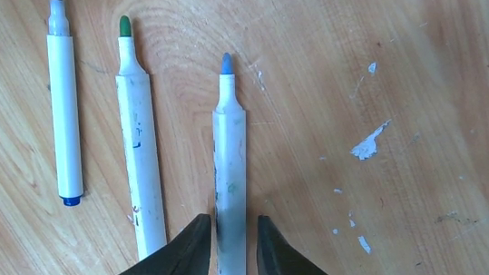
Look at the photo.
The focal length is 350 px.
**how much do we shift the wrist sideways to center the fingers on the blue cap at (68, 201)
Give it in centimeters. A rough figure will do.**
Left: 7 centimeters.

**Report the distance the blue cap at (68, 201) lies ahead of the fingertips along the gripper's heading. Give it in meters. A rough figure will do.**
0.01 meters.

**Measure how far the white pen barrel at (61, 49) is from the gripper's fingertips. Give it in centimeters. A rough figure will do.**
10 centimeters.

